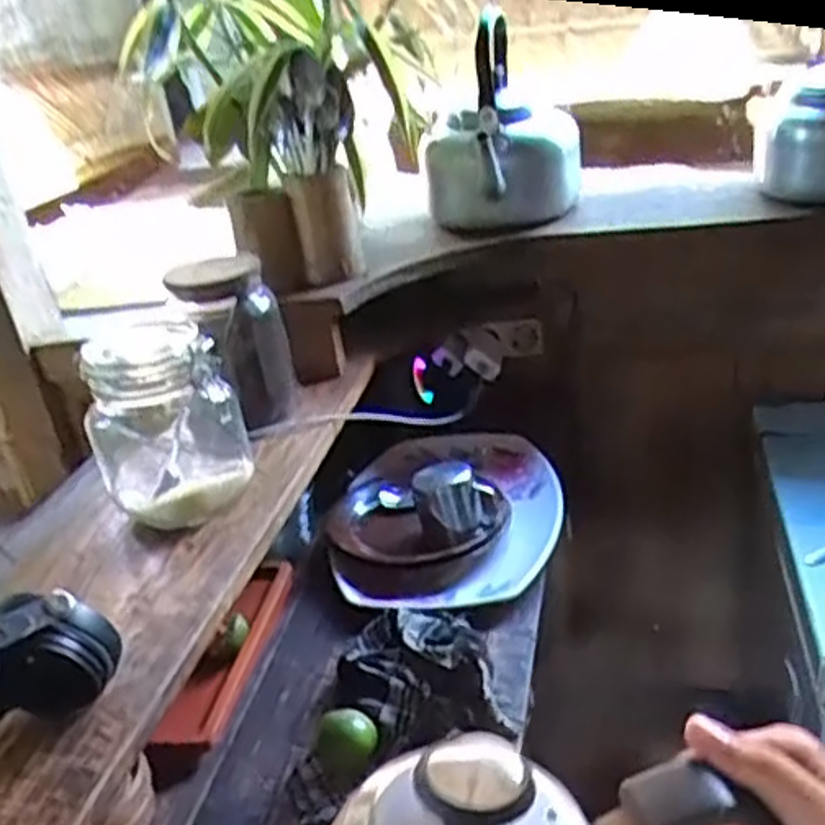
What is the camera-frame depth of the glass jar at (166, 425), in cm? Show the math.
Edges: (134, 322), (194, 528)
Real size across the view ≈ 18.1 cm
Apparent size = √((194 − 134)² + (528 − 322)²) = 215 px
Focal length ≈ 910 px
Distance = focal length × real size ÷ apparent size = 910 × 18.1 ÷ 215 = 76.6 cm
